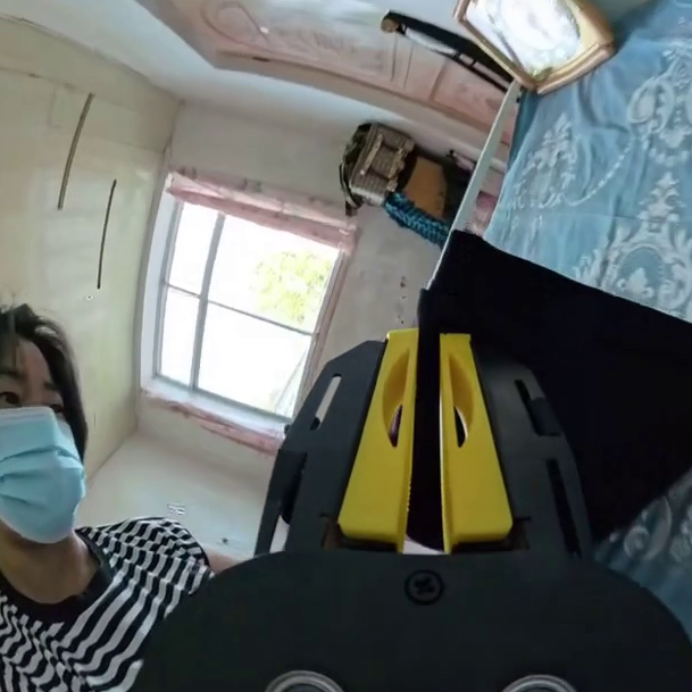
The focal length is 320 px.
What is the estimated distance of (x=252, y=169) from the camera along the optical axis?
2.828 meters

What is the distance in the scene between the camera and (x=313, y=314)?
11.784 feet

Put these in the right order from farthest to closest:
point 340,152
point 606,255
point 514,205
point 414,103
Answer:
point 340,152 > point 414,103 > point 514,205 > point 606,255

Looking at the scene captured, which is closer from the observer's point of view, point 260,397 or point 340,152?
point 340,152

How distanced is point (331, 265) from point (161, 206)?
2.043 metres

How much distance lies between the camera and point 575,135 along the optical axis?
0.469 meters

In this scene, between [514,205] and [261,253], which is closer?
[514,205]

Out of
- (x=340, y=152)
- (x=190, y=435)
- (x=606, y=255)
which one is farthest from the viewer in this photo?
(x=190, y=435)

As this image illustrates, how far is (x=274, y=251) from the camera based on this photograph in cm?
334.7

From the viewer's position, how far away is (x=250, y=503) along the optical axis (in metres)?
3.927

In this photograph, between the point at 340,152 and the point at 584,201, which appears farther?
the point at 340,152

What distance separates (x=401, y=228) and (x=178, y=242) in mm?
2602

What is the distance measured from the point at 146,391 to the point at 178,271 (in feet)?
5.406

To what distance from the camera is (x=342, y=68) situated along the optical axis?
4.844ft

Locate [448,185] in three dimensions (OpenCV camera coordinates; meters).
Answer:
(0.717, -1.209, 2.120)

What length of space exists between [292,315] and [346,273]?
863 millimetres

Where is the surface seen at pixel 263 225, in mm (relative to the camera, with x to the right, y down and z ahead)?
(-851, -1155, 3012)

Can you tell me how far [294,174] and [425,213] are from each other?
1.392 m

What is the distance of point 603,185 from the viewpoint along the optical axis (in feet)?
1.218

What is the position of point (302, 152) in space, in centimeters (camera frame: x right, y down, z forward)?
(-48.7, -178.7, 271.5)

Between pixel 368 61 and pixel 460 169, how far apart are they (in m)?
1.097

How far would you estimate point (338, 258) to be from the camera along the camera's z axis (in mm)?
3118

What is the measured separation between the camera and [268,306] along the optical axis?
3.646 metres
